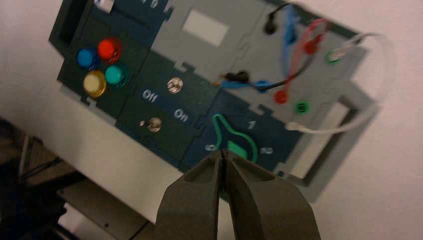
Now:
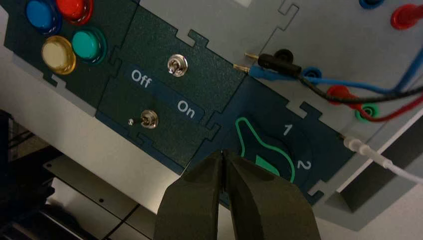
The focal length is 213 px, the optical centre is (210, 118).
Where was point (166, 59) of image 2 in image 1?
[167, 81]
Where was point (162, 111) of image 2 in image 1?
[164, 118]
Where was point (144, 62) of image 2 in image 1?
[152, 85]
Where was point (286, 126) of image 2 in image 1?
[250, 122]
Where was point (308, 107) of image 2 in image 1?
[263, 107]
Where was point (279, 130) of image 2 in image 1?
[245, 125]
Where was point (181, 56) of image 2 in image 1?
[177, 79]
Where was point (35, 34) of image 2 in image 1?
[79, 71]
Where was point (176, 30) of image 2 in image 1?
[174, 62]
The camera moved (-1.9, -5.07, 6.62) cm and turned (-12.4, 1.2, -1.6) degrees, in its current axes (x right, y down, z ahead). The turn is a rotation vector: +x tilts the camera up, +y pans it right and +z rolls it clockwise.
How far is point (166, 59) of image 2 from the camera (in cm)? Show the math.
Same point in image 1: (167, 81)
Lens distortion: small
Without the rotation = (167, 81) rotated by (12.4, -1.2, 1.6) degrees = (161, 29)
Shift in y = 29 - 59 = -30 px
Pixels from centre = 29 - 118 = -89 px
Depth = (focal length × move down - pixels from centre × move ahead) / shift = (213 × (-5.07) - (-89) × 6.62) / (-30) = (-1079.91 - (-589.18)) / (-30) = -490.73 / (-30) = 16.4 cm
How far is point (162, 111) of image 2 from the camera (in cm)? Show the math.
Same point in image 1: (164, 118)
Lens distortion: small
Without the rotation = (164, 118) rotated by (12.4, -1.2, 1.6) degrees = (159, 70)
Shift in y = 70 - 111 = -41 px
Pixels from centre = 70 - 118 = -48 px
Depth = (focal length × move down - pixels from centre × move ahead) / shift = (213 × (-5.07) - (-48) × 6.62) / (-41) = (-1079.91 - (-317.76)) / (-41) = -762.15 / (-41) = 18.6 cm
